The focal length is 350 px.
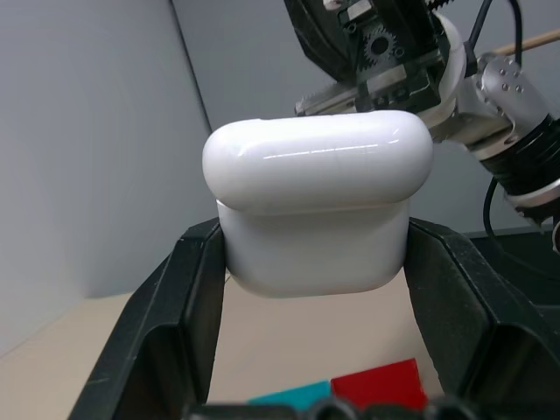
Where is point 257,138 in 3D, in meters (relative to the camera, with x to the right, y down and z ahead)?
(-0.005, -0.015, 0.074)

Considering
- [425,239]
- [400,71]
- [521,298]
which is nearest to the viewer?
[521,298]

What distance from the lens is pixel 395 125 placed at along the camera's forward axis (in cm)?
7.3

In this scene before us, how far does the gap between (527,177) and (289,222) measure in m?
0.266

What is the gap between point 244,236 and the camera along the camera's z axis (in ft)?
0.282

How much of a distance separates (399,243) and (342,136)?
3.3 centimetres

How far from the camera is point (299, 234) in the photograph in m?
0.086

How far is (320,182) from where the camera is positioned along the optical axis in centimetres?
7.3

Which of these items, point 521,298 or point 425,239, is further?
point 425,239

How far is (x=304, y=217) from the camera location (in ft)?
0.274

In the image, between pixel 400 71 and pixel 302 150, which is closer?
pixel 302 150

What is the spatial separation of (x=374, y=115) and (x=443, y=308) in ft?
0.145

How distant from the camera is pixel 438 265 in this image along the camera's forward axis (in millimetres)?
74

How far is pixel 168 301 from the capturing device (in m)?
0.063

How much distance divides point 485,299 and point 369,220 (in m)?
0.031

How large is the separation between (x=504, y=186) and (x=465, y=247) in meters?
0.262

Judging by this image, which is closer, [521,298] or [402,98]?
[521,298]

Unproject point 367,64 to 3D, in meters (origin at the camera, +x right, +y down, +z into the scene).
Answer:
(0.038, -0.063, 0.148)

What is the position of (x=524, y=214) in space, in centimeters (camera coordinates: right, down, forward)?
(20.7, 0.3, 28.8)

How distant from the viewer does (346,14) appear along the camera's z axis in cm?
15.2

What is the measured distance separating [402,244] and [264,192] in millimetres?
40

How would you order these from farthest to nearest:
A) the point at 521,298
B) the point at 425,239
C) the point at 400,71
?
the point at 400,71, the point at 425,239, the point at 521,298

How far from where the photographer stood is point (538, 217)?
28.2 centimetres
